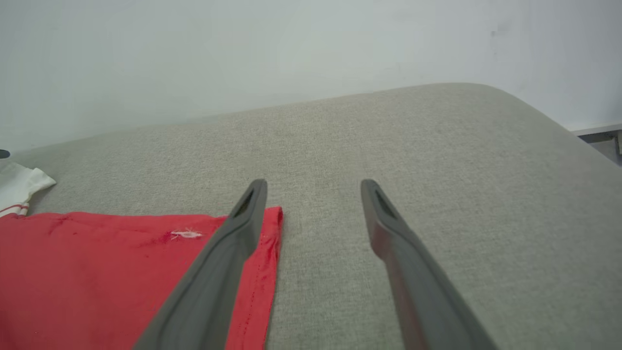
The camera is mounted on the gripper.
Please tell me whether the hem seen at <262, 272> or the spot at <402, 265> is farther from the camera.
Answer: hem seen at <262, 272>
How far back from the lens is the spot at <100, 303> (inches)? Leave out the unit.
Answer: 6.3
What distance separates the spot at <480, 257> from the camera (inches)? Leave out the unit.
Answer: 6.2
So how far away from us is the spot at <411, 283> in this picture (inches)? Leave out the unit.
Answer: 2.6
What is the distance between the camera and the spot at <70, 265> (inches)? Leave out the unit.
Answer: 7.3
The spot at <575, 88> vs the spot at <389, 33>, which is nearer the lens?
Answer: spot at <389, 33>
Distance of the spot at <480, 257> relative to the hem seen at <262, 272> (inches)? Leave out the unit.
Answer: 5.9
